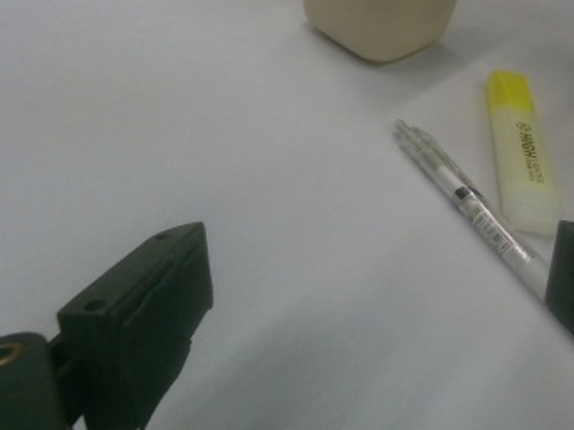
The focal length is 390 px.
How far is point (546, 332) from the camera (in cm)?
14.8
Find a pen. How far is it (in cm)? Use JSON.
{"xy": [526, 264], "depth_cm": 15.7}
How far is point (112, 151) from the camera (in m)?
0.176
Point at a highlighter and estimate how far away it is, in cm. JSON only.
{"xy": [530, 199], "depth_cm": 17.2}
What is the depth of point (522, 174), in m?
0.181
